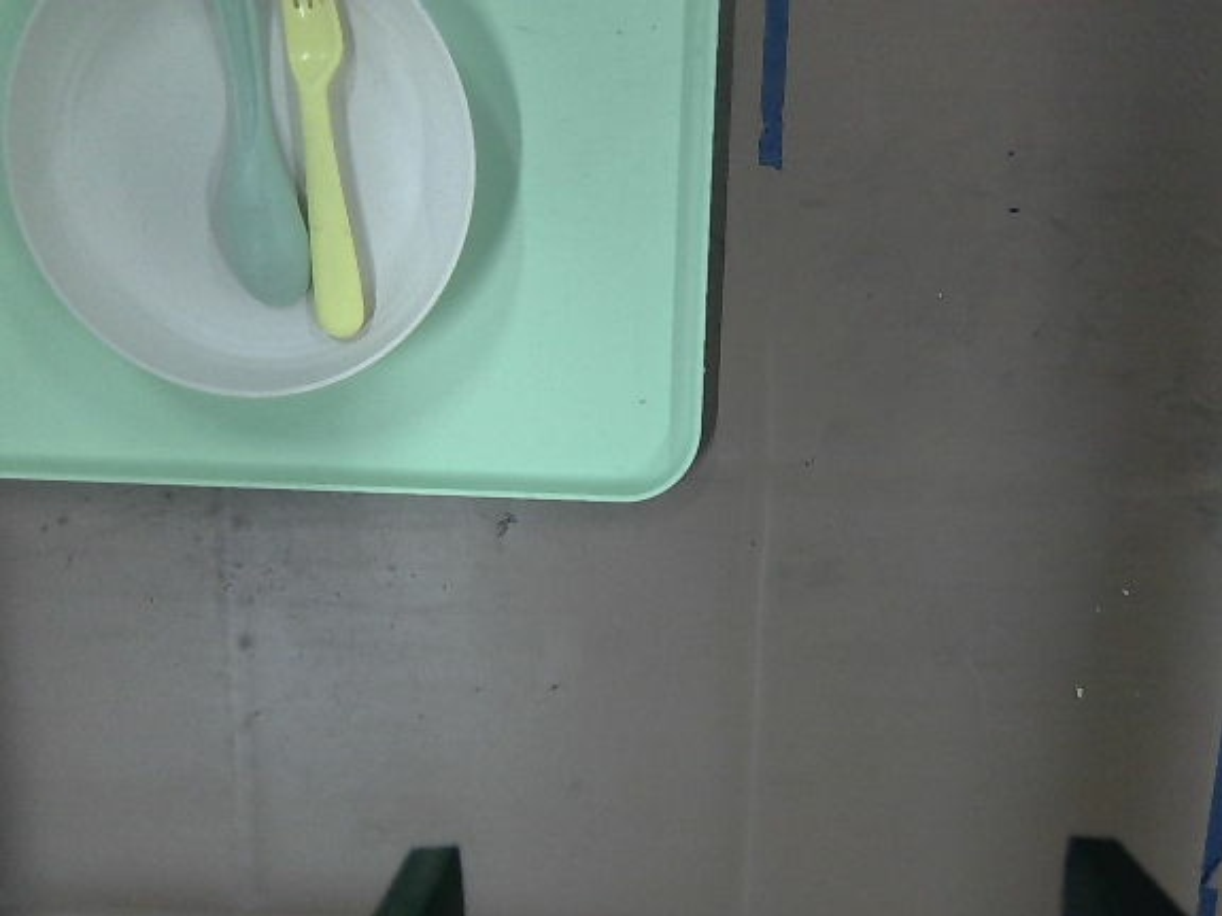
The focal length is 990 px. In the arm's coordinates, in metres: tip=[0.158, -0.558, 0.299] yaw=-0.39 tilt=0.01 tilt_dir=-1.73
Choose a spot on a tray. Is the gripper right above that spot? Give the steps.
Tray: at (574, 321)
Where the gripper would land: (714, 562)
Error right in the picture ≈ -0.061 m
Error up in the picture ≈ 0.112 m
Picture right, in the arm's axes = (cos(yaw), sin(yaw)) = (cos(-0.39), sin(-0.39)) = (0.925, -0.380)
Picture up, in the arm's axes = (-sin(yaw), cos(yaw)) = (0.380, 0.925)
Move = error right · picture right + error up · picture up = -0.061 · (0.925, -0.380) + 0.112 · (0.380, 0.925) = (-0.014, 0.127) m
New position = tip + move = (0.158, -0.558) + (-0.014, 0.127) = (0.144, -0.431) m
Distance to move = √((-0.014)² + 0.127²) = 0.128 m
Lined up (within 0.02 m)? 0.128 ≥ 0.02, so no
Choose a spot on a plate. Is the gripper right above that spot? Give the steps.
Plate: at (130, 234)
Where the gripper would land: (714, 562)
Error right in the picture ≈ -0.256 m
Error up in the picture ≈ 0.155 m
Picture right, in the arm's axes = (cos(yaw), sin(yaw)) = (cos(-0.39), sin(-0.39)) = (0.925, -0.380)
Picture up, in the arm's axes = (-sin(yaw), cos(yaw)) = (0.380, 0.925)
Move = error right · picture right + error up · picture up = -0.256 · (0.925, -0.380) + 0.155 · (0.380, 0.925) = (-0.178, 0.241) m
New position = tip + move = (0.158, -0.558) + (-0.178, 0.241) = (-0.020, -0.317) m
Distance to move = √((-0.178)² + 0.241²) = 0.300 m
Lined up (within 0.02 m)? 0.300 ≥ 0.02, so no
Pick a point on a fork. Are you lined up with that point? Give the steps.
Fork: at (319, 194)
Where the gripper would land: (714, 562)
Error right in the picture ≈ -0.167 m
Error up in the picture ≈ 0.168 m
Picture right, in the arm's axes = (cos(yaw), sin(yaw)) = (cos(-0.39), sin(-0.39)) = (0.925, -0.380)
Picture up, in the arm's axes = (-sin(yaw), cos(yaw)) = (0.380, 0.925)
Move = error right · picture right + error up · picture up = -0.167 · (0.925, -0.380) + 0.168 · (0.380, 0.925) = (-0.091, 0.219) m
New position = tip + move = (0.158, -0.558) + (-0.091, 0.219) = (0.067, -0.339) m
Distance to move = √((-0.091)² + 0.219²) = 0.237 m
Lined up (within 0.02 m)? 0.237 ≥ 0.02, so no
